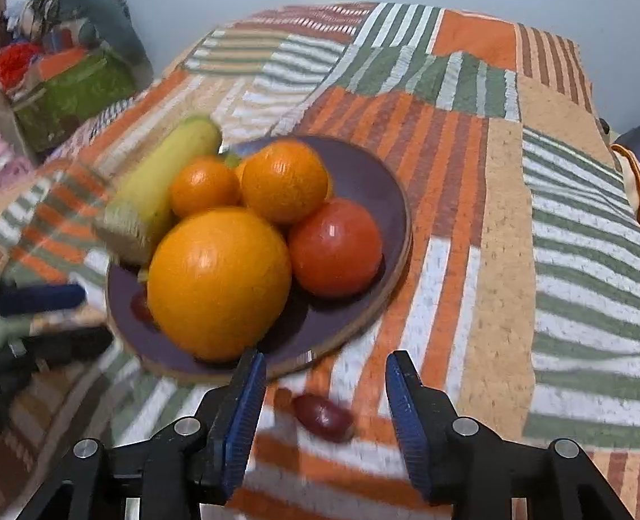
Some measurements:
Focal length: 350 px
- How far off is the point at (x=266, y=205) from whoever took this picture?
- approximately 14.5 cm
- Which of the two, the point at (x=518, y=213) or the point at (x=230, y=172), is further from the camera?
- the point at (x=518, y=213)
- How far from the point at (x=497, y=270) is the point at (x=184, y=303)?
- approximately 15.9 cm
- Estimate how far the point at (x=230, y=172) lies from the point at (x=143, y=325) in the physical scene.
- approximately 9.9 cm
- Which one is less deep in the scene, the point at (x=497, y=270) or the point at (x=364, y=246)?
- the point at (x=364, y=246)
